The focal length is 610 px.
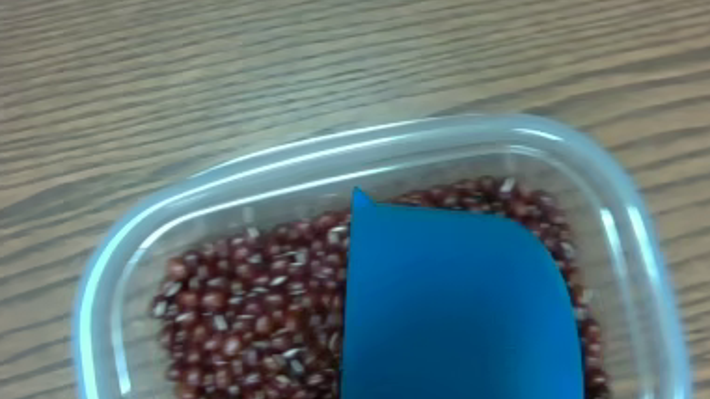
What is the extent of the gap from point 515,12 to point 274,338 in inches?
6.28

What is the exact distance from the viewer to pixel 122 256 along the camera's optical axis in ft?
0.525

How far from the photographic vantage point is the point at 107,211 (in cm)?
23.3

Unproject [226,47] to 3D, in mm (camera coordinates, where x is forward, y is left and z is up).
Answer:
(243, 51, 60)

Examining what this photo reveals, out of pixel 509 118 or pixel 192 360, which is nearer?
pixel 509 118

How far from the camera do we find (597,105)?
241 millimetres

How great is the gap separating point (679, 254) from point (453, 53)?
0.387ft

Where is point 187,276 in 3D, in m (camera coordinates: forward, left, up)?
(0.187, 0.052, -0.024)

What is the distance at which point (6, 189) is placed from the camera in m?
0.234

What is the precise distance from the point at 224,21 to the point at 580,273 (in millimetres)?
165

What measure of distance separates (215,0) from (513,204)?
0.474ft

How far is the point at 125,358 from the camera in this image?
164 millimetres

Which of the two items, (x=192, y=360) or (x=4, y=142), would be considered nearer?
(x=192, y=360)

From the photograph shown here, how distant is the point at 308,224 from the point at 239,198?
0.037 meters

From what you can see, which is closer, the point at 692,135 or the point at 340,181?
the point at 340,181

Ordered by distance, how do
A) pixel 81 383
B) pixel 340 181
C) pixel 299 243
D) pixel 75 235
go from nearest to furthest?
pixel 81 383 < pixel 340 181 < pixel 299 243 < pixel 75 235

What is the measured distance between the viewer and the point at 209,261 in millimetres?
192

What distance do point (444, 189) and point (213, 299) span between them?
0.082m

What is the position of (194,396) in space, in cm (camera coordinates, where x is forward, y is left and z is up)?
(18.5, 5.0, -6.1)

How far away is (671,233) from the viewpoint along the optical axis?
0.234 meters

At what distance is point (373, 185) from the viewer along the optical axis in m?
0.187

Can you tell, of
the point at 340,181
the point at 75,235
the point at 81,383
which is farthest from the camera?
the point at 75,235

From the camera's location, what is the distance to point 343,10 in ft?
0.807
